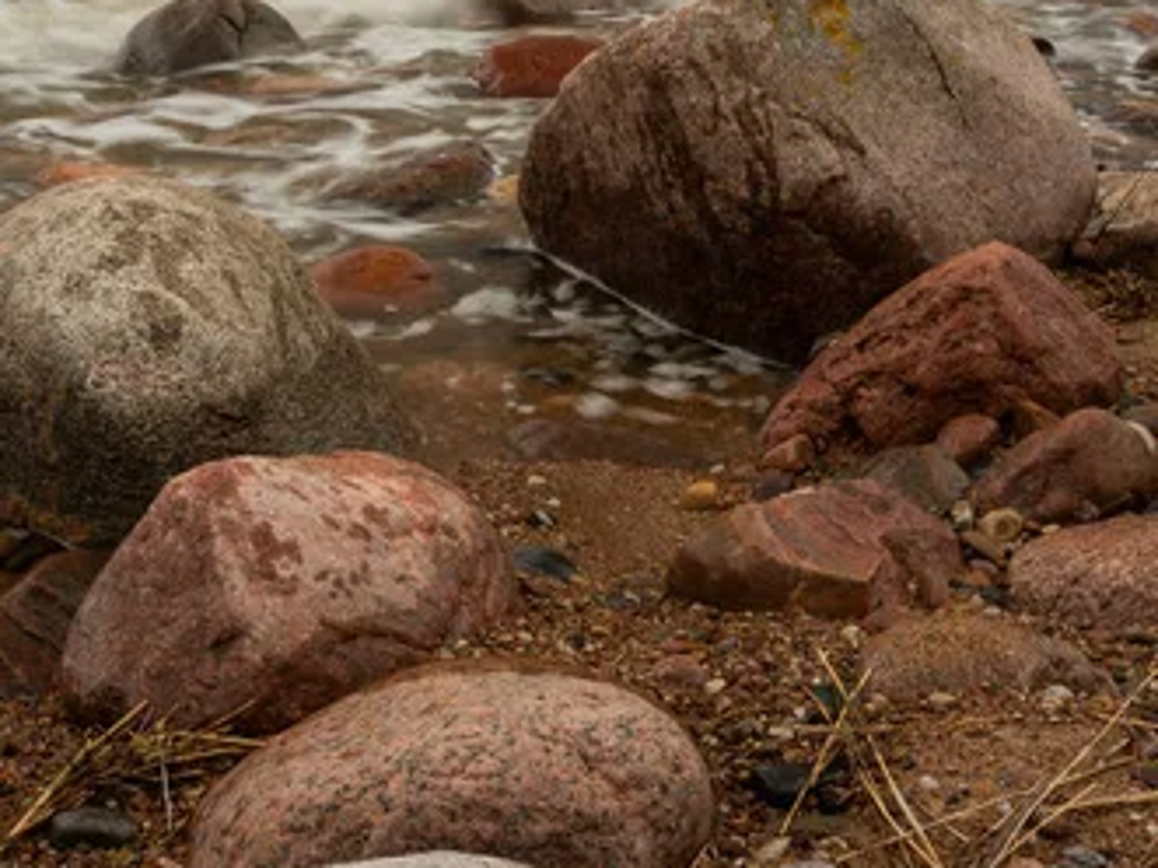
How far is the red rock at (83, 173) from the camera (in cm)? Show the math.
Opposite edges: (40, 185), (139, 170)
True span ≈ 32.2 cm
Apparent span = sqrt((139 - 40)^2 + (185 - 170)^2) = 100 px
Focal length ≈ 2010 px
Depth = focal length * true span / apparent span = 2010 * 32.2 / 100 = 647.2 cm
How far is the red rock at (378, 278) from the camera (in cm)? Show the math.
Opposite edges: (316, 284), (439, 272)
True span ≈ 34.8 cm
Apparent span = sqrt((439 - 316)^2 + (284 - 272)^2) = 124 px
Depth = focal length * true span / apparent span = 2010 * 34.8 / 124 = 564.1 cm
